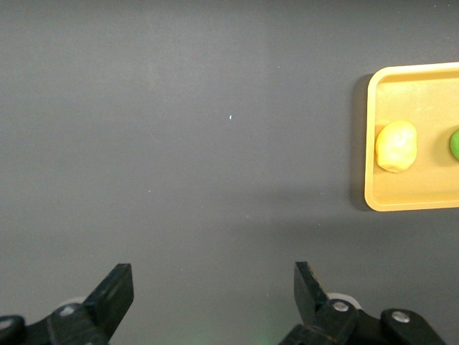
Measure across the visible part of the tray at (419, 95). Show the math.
Actual size: about 26.2 cm
Opposite edges: (411, 66), (411, 209)
Apparent size = 209 - 66 = 143 px
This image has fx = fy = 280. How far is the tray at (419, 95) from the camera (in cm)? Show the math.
Depth = focal length * actual size / apparent size = 280 * 26.2 / 143 = 51.3 cm
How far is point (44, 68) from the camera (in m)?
0.516
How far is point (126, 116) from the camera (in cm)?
53.0
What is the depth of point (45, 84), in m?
0.521
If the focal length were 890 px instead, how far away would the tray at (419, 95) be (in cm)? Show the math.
Depth = focal length * actual size / apparent size = 890 * 26.2 / 143 = 163.1 cm
